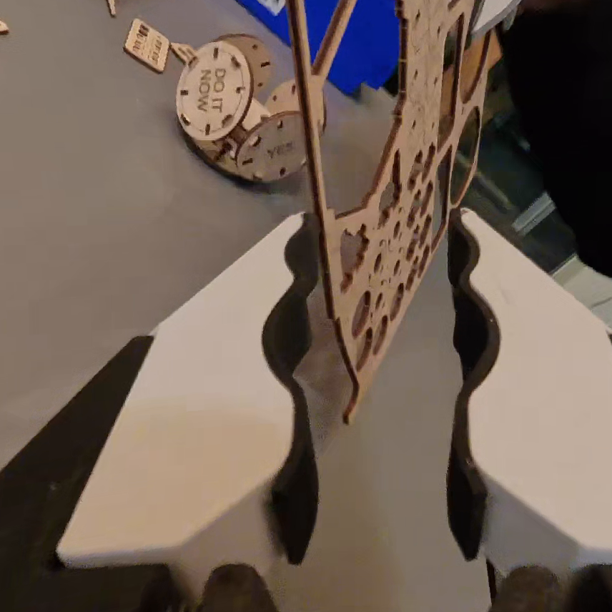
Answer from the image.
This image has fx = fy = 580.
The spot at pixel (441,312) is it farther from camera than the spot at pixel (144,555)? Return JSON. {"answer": true}
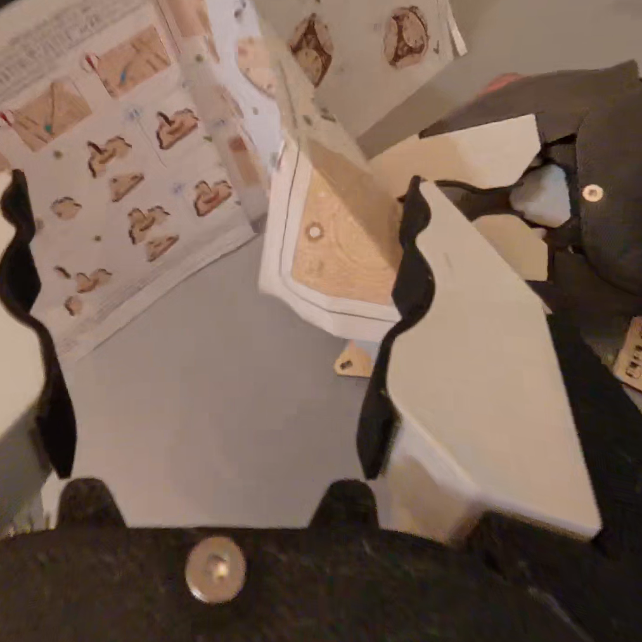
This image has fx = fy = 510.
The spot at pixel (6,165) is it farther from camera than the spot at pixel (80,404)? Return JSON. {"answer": false}
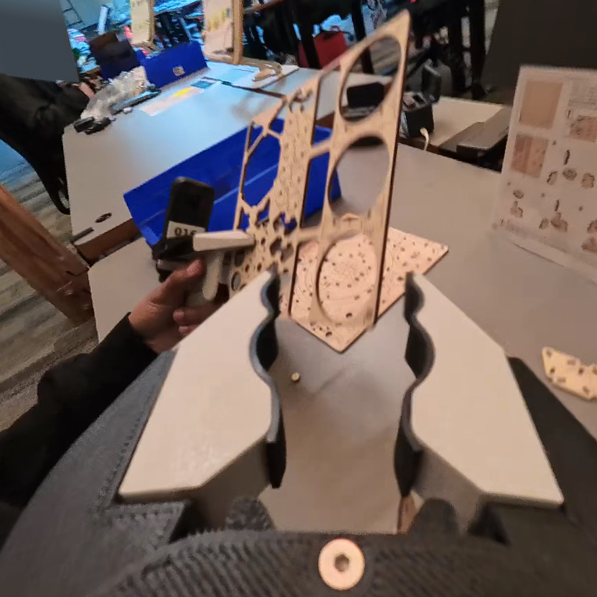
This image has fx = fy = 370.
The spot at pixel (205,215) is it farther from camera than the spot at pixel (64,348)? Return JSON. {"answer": false}
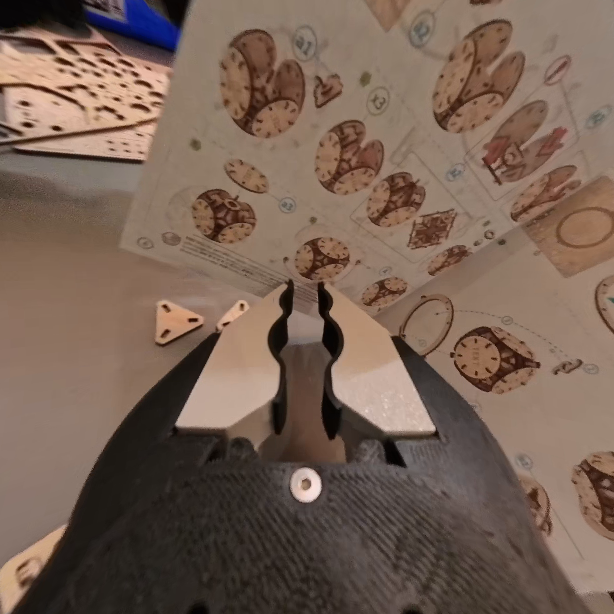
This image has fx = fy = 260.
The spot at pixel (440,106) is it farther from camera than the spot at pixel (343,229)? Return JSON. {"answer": false}
